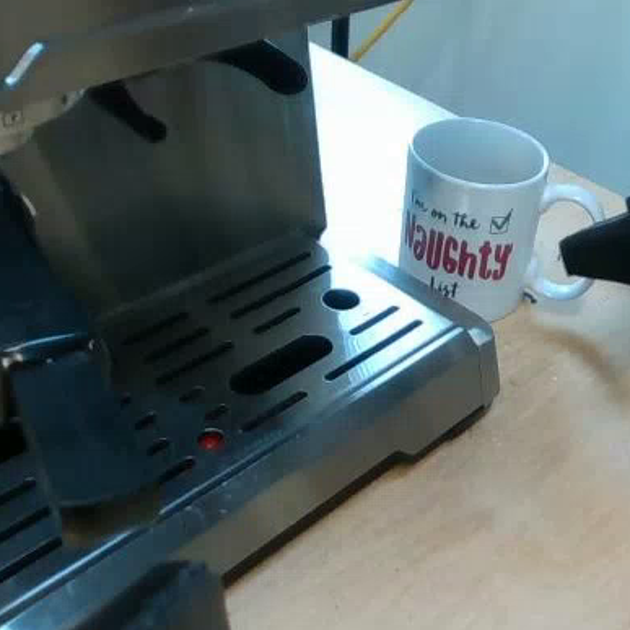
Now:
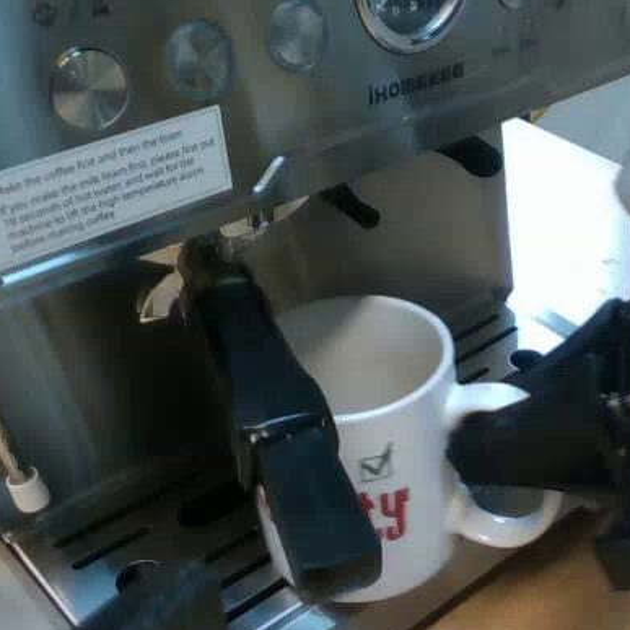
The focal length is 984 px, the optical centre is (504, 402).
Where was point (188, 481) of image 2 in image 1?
out of view
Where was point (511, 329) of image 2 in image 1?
[325, 268]
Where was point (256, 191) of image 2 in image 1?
[8, 83]
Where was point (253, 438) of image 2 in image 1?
[5, 363]
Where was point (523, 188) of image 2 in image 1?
[337, 124]
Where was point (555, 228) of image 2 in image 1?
[372, 168]
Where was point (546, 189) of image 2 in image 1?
[362, 127]
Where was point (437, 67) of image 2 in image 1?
out of view
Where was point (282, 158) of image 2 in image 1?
[40, 45]
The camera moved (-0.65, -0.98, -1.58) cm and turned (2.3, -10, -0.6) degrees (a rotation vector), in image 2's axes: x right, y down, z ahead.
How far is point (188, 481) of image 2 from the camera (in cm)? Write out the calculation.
Match in image 1: out of view, so can't triangulate
Depth ≈ 43.8 cm
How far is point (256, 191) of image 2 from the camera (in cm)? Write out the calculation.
Match in image 1: (8, 83)
Lens distortion: small
Without the rotation = (8, 83) rotated by (-2.3, 10, 0.6) degrees = (215, 142)
Disparity in y = 142 - 191 = -49 px
Pixels from centre = 142 - 402 = -260 px
Depth = (focal length * move down - pixels from centre * move ahead) / disparity = (984 * (-0.98) - (-260) * (-1.58)) / (-49) = (-964.32 - 410.8) / (-49) = -1375.12 / (-49) = 28.1 cm
